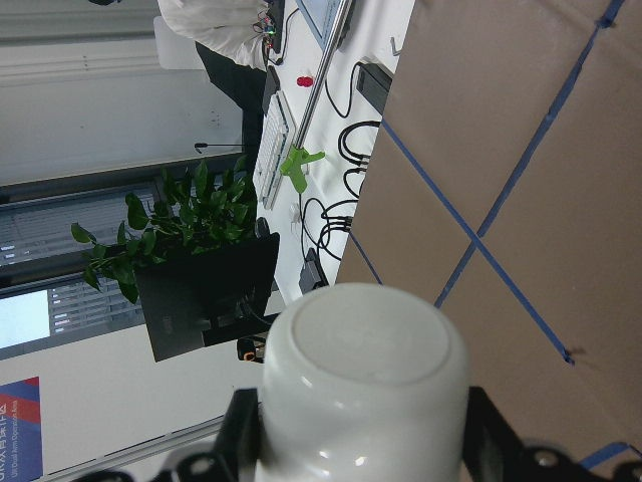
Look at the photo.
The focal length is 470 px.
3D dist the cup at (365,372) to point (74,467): 1.34 m
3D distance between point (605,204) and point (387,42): 0.48 m
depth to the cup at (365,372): 0.12 m
